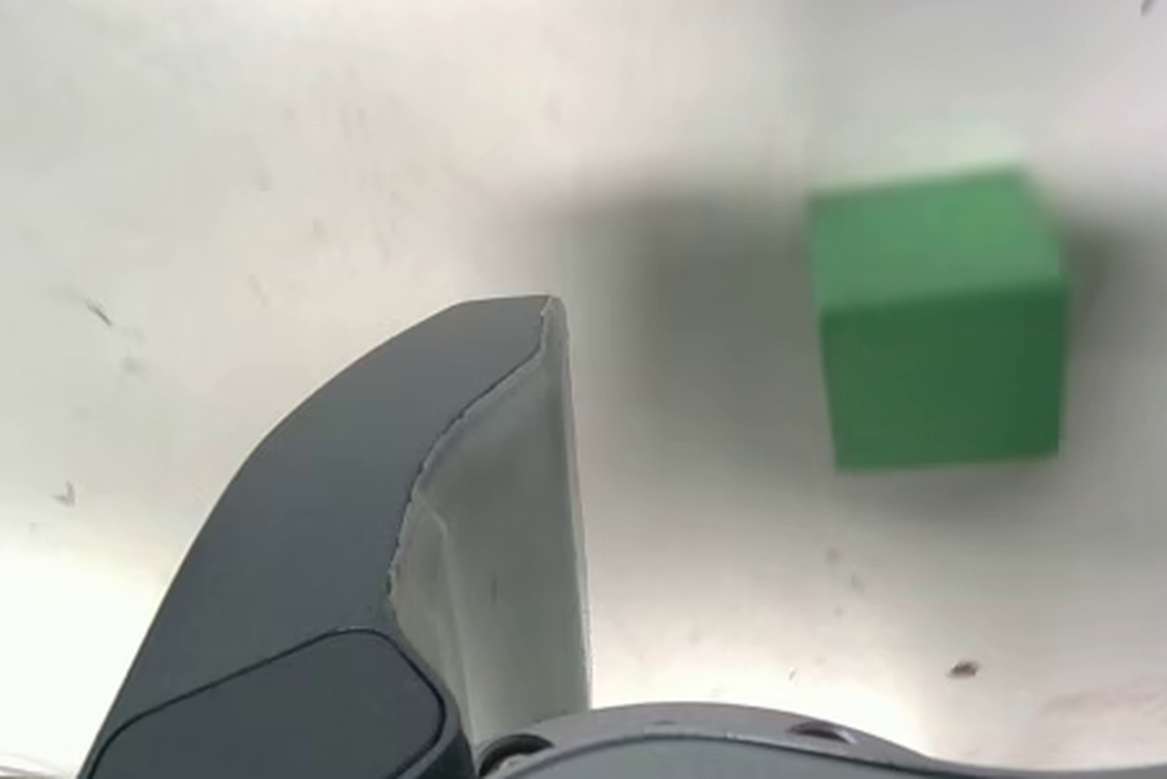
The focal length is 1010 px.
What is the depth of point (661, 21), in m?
0.18
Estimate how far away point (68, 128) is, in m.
0.21
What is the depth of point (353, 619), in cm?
7.6
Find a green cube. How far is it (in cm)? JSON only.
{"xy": [937, 275], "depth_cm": 16.8}
